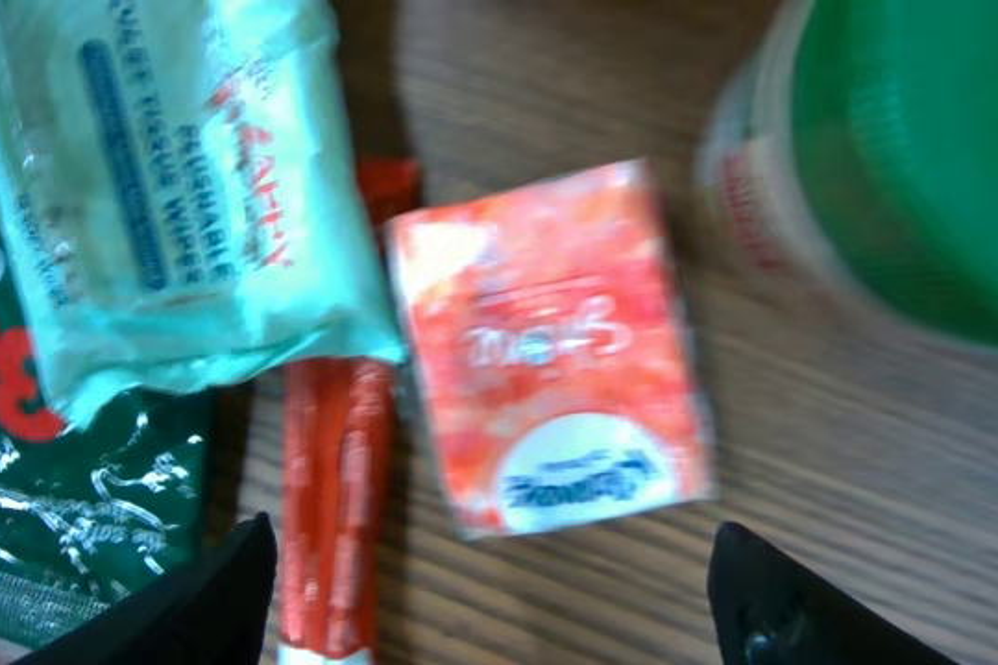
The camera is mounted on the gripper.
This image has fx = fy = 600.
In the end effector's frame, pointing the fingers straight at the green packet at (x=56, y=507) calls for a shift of 0.116 m to the left and 0.037 m down.
